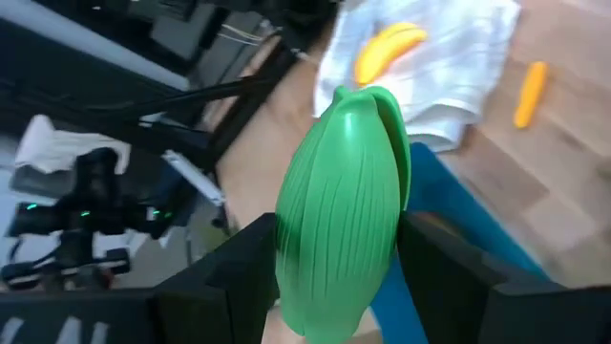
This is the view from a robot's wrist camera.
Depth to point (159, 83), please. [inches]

127.0 in

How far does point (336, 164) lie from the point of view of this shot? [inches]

3.7 in

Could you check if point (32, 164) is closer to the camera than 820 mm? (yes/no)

no

